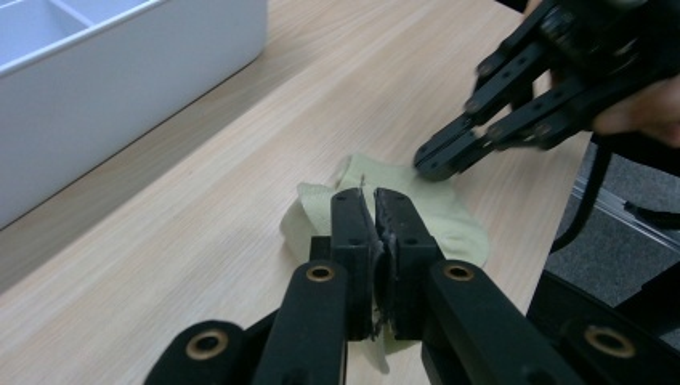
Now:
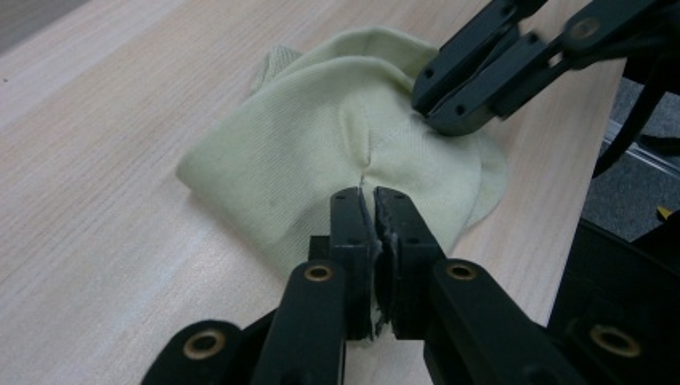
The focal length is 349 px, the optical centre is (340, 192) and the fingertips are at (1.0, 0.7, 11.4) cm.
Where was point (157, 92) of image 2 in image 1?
[276, 182]
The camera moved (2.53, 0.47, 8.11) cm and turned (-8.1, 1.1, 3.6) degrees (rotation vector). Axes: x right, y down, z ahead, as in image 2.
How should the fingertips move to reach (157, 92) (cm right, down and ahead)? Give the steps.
Match in image 1: (276, 182)
Lens distortion: small
Corrected for the turn = (276, 182) rotated by (8.1, -1.1, -3.6) degrees = (266, 136)
Disparity in x = 266 - 157 = 109 px
Pixels from centre = 266 - 340 = -74 px
Depth = (focal length · move right - pixels from centre · move ahead) / disparity = (349 · 2.53 - (-74) · 8.11) / 109 = (882.97 - (-600.14)) / 109 = 1483.11 / 109 = 13.6 cm
Right of the camera = (x - centre x) · depth / focal length = (157 - 340) · 13.6 / 349 = -7.1 cm
Down from the camera = (y - centre y) · depth / focal length = (92 - 192) · 13.6 / 349 = -3.9 cm
Offset = (right, down, depth) - fingertips = (-7.1, -3.9, 13.6) - (1.0, 0.7, 11.4) = (-8.1, -4.6, 2.2) cm
If I closed now, would that point be between the fingertips? no
